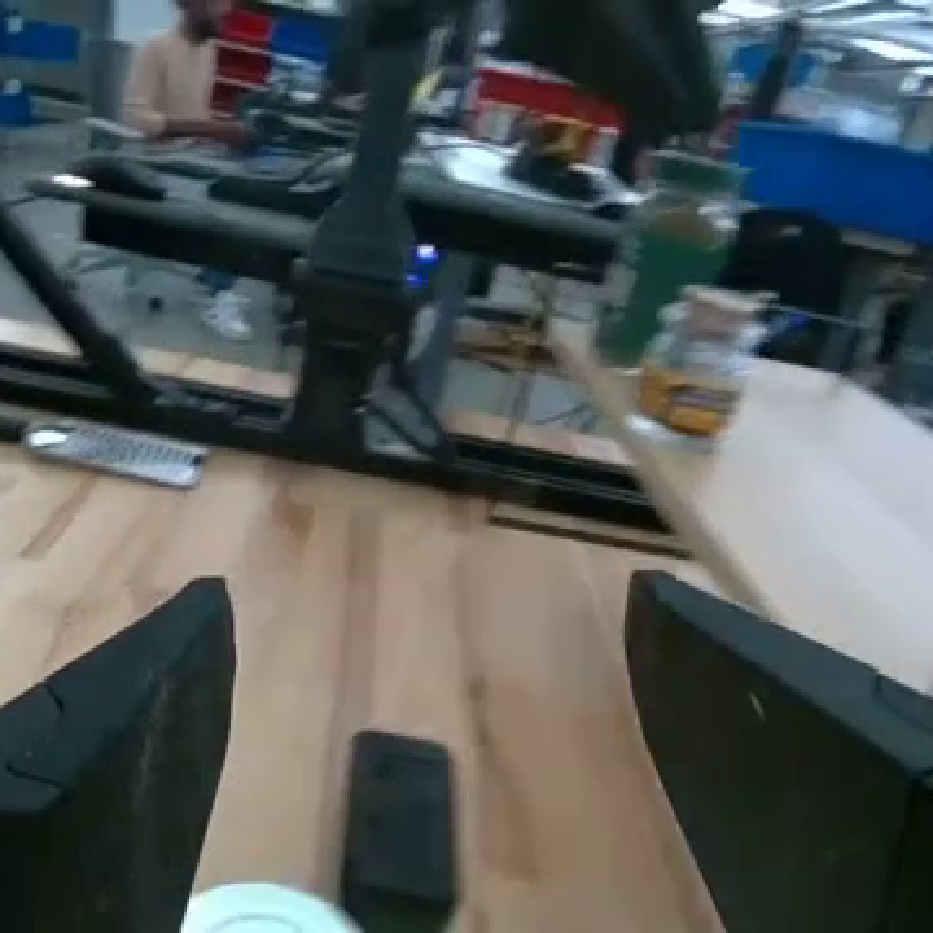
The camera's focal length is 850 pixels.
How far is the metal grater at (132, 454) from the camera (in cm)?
57.5
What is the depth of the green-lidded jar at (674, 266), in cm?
40.0
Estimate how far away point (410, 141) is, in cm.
56.5
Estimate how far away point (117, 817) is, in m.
0.066
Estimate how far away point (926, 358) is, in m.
2.545
